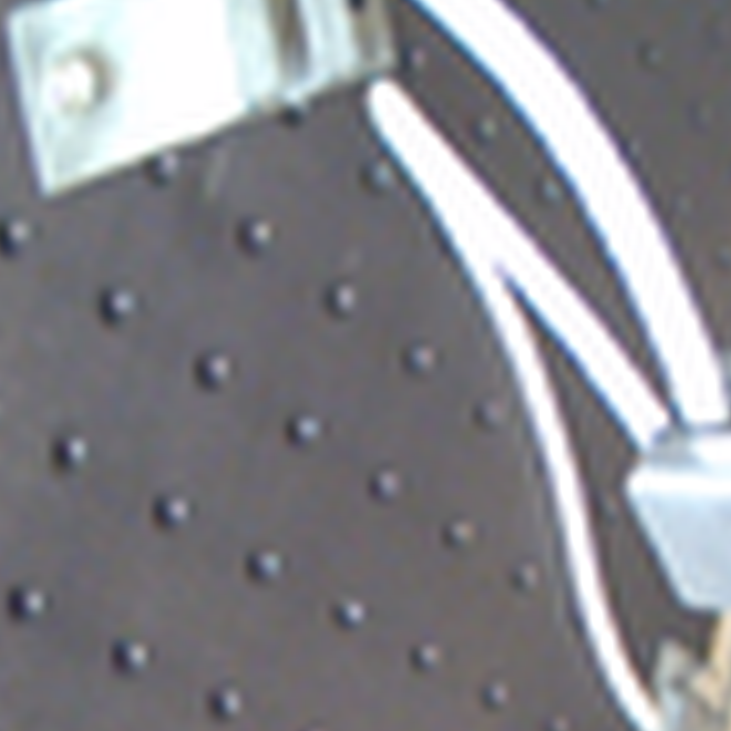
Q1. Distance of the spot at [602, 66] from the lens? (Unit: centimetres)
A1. 30.2 cm from the camera.

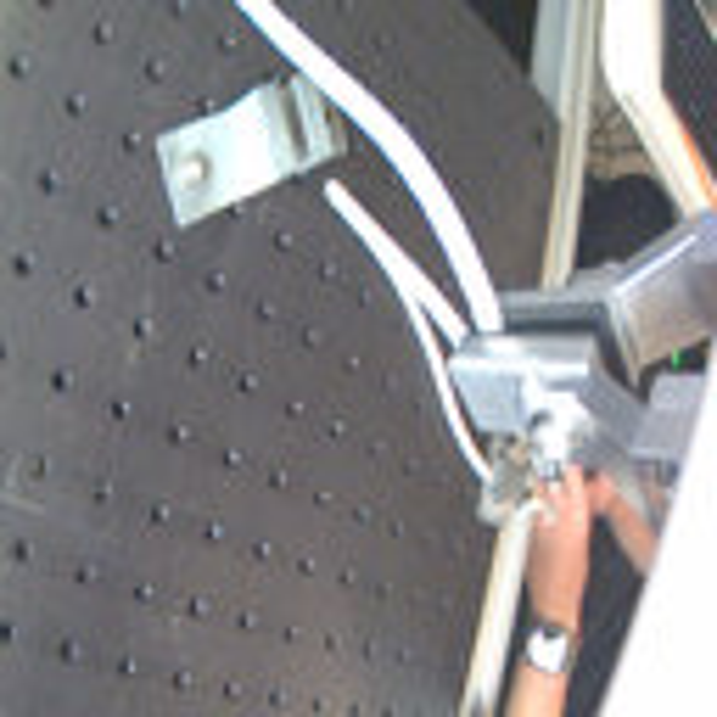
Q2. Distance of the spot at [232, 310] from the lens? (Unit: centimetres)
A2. 24.3 cm from the camera.

